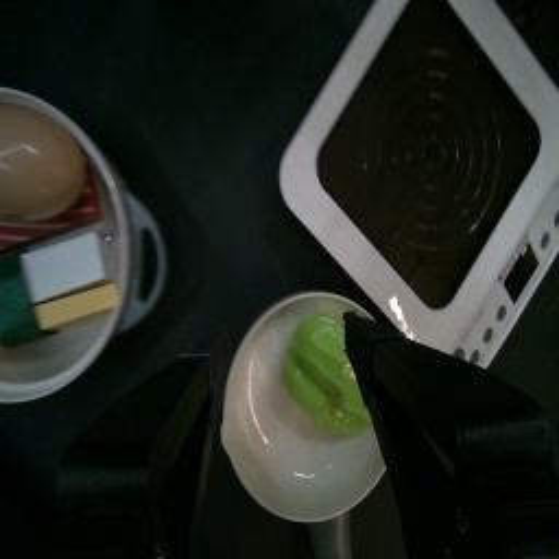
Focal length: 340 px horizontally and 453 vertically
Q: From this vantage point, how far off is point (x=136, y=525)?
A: Approximately 0.068 m.
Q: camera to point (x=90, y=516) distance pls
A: It's roughly 0.068 m from the lens.
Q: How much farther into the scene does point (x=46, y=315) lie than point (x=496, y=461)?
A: Just about 0.124 m.
